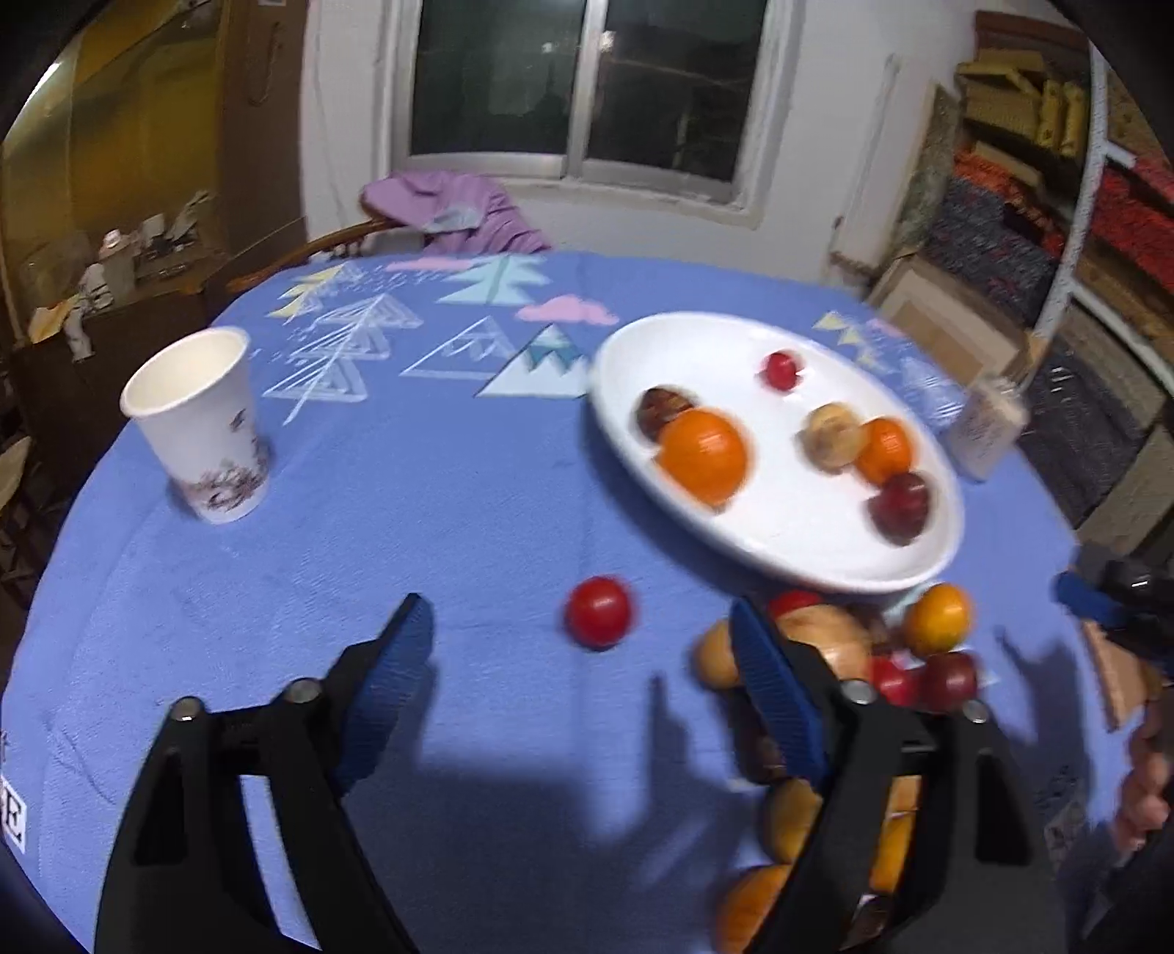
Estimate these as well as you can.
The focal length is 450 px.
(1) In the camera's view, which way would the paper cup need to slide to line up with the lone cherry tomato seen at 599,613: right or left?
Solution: right
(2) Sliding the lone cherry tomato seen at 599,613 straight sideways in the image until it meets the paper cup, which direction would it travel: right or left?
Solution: left
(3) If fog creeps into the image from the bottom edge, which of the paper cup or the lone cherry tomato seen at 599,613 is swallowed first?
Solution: the lone cherry tomato
